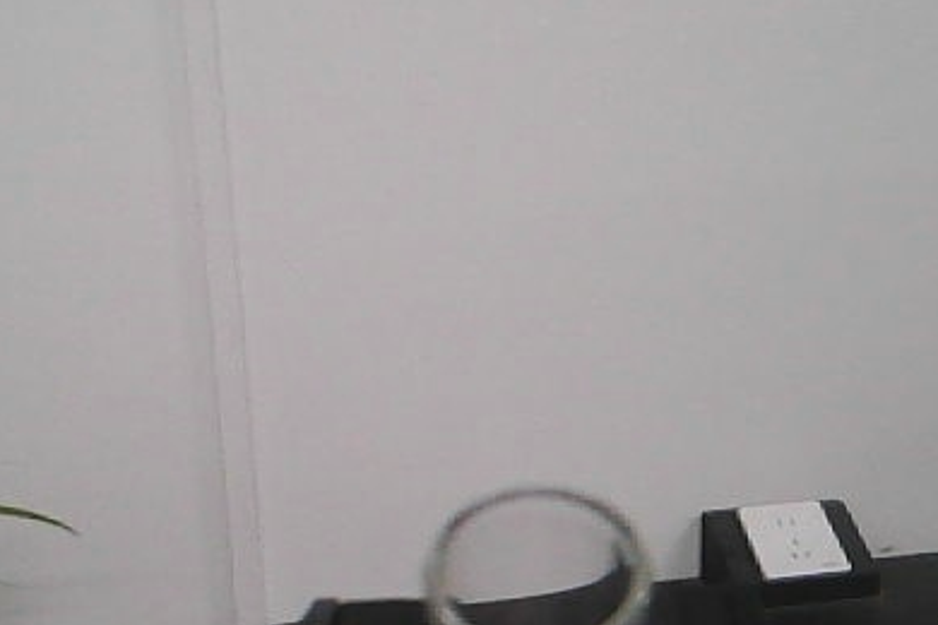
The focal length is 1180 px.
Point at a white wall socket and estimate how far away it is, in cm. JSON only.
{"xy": [790, 534], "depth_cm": 112.0}
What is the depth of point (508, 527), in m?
0.11
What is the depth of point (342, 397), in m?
1.04
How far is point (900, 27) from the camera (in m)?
1.08
